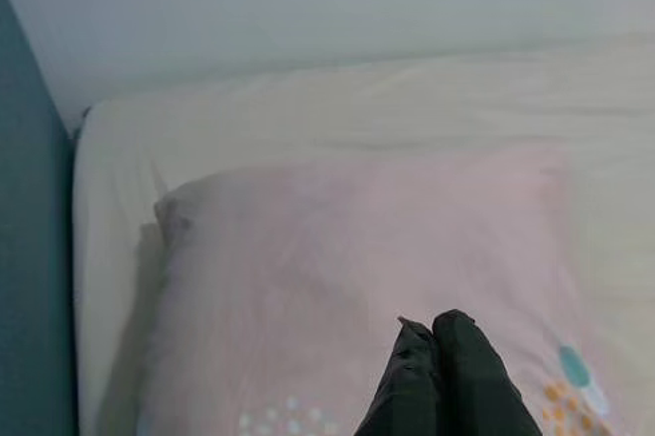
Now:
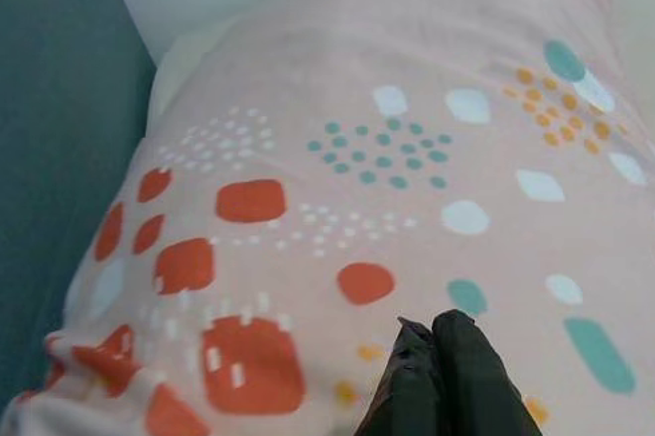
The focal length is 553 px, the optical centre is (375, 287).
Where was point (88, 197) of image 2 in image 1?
[36, 371]
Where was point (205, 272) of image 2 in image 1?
out of view
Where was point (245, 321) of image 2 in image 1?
out of view
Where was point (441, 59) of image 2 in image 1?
hidden
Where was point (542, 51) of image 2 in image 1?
[560, 360]
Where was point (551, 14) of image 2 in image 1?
[554, 300]
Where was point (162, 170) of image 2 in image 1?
out of view
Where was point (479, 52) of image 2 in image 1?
[514, 362]
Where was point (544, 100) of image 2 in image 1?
[570, 424]
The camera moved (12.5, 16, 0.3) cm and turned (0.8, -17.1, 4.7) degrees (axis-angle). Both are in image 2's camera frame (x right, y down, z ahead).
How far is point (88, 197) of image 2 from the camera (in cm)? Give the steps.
In image 1: (36, 371)
Lens distortion: small
With the camera's turn undone = (36, 371) rotated by (-0.8, 17.1, -4.7) degrees = (239, 387)
Parallax in y = 387 - 197 = 190 px
Pixels from centre = 387 - 287 = 100 px
Depth = (focal length * move down - pixels from centre * move ahead) / parallax = (553 * 16 - 100 * 0.3) / 190 = (8848 - 30) / 190 = 8818 / 190 = 46.4 cm
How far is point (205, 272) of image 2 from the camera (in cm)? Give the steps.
In image 1: out of view, so can't triangulate
Depth by eye: about 19.9 cm
